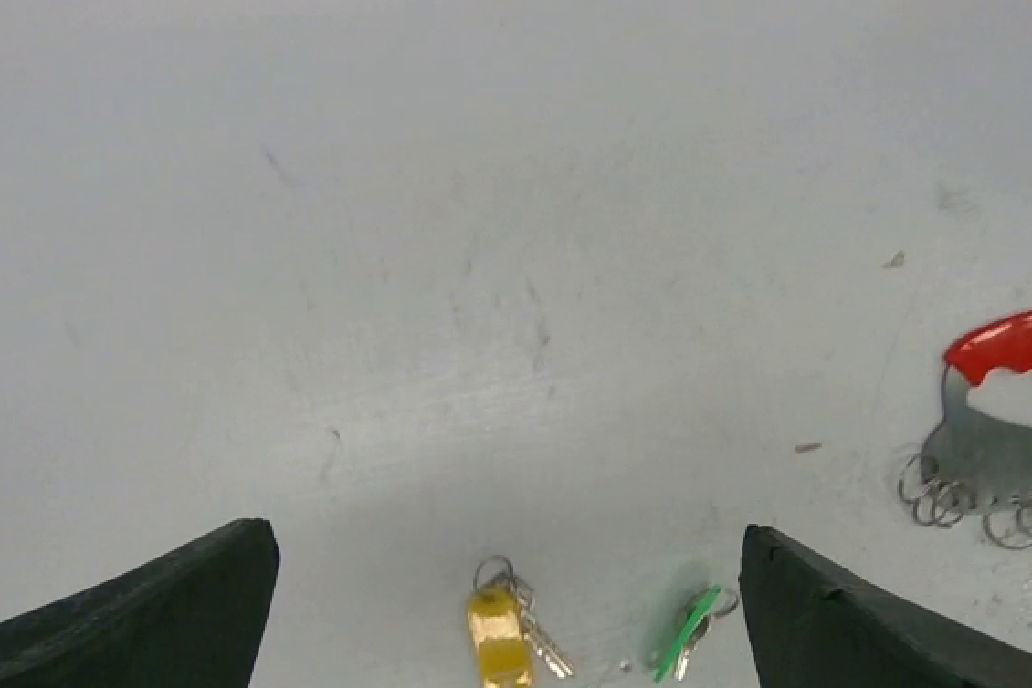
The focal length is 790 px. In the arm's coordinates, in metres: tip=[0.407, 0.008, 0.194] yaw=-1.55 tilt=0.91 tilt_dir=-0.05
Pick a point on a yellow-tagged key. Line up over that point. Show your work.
Yellow-tagged key: at (501, 639)
Going straight down, the gripper lands at: (486, 496)
Error right in the image ≈ 0.007 m
Error up in the image ≈ -0.059 m
Image right, in the arm's axes = (cos(yaw), sin(yaw)) = (cos(-1.55), sin(-1.55)) = (0.021, -1.000)
Image up, in the arm's axes = (-sin(yaw), cos(yaw)) = (1.000, 0.021)
Move = error right × image right + error up × image up = 0.007 × (0.021, -1.000) + (-0.059) × (1.000, 0.021) = (-0.059, -0.008) m
Goal = tip + move = (0.407, 0.008) + (-0.059, -0.008) = (0.348, 0.000) m
Distance to move = √((-0.059)² + (-0.008)²) = 0.060 m
Lined up before the move (within 0.02 m)? 0.060 ≥ 0.02, so no
